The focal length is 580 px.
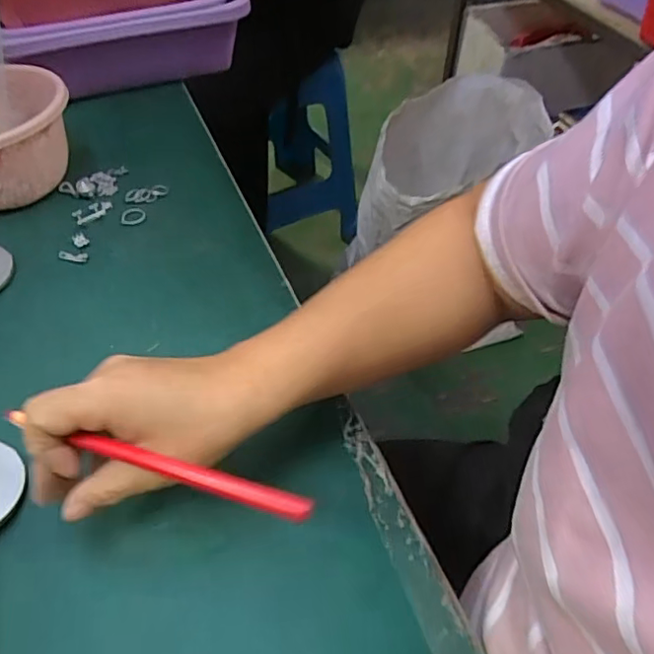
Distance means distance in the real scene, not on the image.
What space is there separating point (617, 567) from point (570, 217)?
143 millimetres

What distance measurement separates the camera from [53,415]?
26.5cm

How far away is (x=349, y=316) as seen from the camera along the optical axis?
1.069 feet

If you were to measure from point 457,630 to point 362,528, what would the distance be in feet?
0.225

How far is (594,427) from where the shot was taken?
0.776 ft

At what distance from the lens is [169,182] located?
0.555 metres

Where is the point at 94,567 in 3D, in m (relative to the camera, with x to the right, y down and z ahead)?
(-0.130, 0.134, 0.316)

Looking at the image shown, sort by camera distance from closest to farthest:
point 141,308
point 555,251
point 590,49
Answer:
point 555,251
point 141,308
point 590,49

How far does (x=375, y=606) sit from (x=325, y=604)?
2.7 cm

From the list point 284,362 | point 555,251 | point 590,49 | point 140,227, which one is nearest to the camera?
point 555,251

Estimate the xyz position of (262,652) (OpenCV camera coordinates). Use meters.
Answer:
(-0.033, 0.167, 0.298)

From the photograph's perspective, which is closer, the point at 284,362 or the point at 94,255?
the point at 284,362

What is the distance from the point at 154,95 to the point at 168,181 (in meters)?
0.185

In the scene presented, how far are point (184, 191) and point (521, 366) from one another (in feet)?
1.169

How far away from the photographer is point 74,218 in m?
0.521

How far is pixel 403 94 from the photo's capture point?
199.5cm

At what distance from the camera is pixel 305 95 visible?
1252 millimetres

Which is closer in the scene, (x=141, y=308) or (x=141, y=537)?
(x=141, y=537)

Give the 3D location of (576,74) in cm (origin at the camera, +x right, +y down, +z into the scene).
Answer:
(56.4, -57.6, 134.8)

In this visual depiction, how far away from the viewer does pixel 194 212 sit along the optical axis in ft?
1.770

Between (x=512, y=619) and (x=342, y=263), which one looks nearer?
(x=512, y=619)

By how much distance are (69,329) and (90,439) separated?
0.189 meters

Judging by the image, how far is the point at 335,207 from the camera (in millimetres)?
1510
